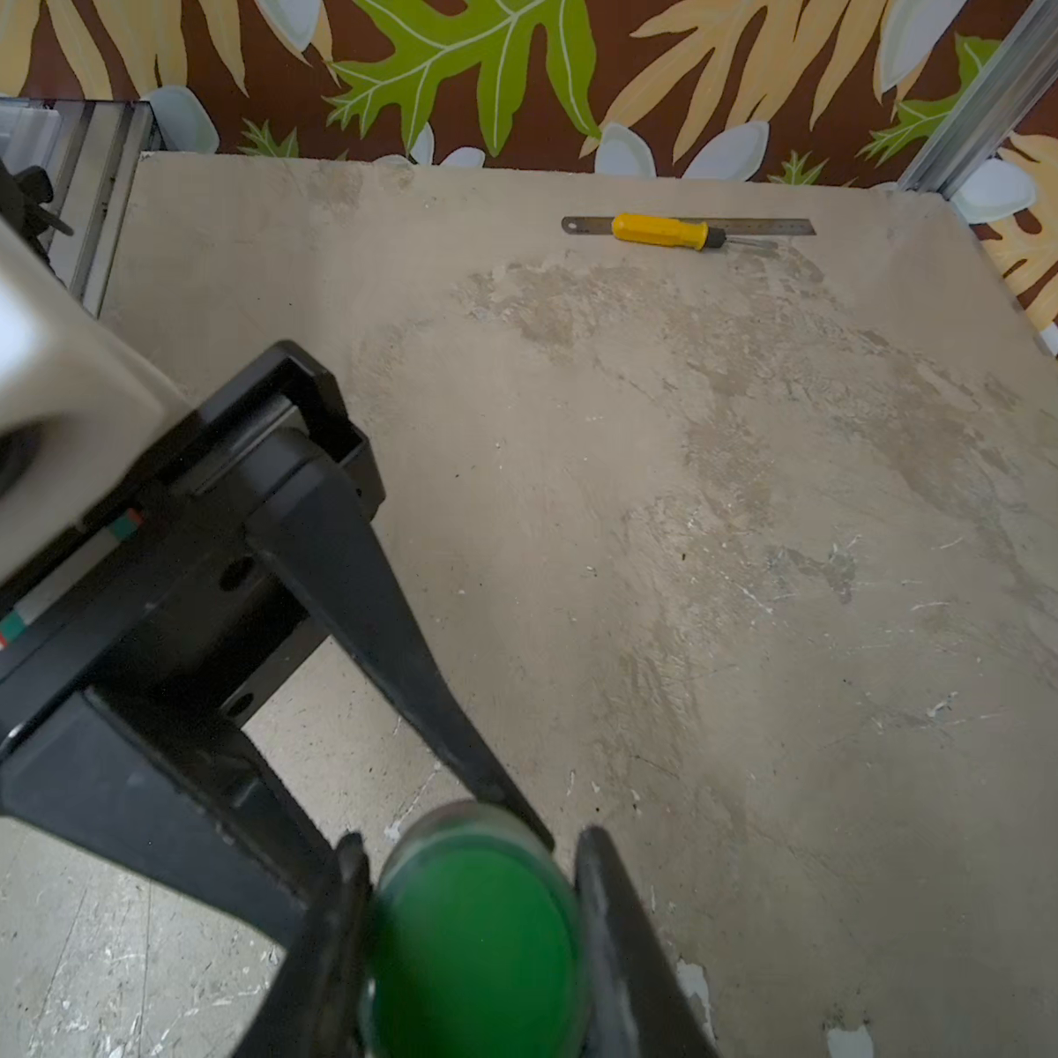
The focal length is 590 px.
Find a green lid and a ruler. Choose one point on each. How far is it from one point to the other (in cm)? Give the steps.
Green lid: pixel (478, 986), depth ~ 7.5 cm
Ruler: pixel (584, 226), depth ~ 47.7 cm
Difference across the image ~ 29.7 cm
Depth difference = 47.7 - 7.5 = 40.2 cm
Total distance = sqrt(difference across the image**2 + depth difference**2) = sqrt(29.7**2 + 40.2**2) = 50.0 cm
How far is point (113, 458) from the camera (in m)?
0.066
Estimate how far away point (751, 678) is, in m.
0.328
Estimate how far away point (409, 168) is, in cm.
48.7
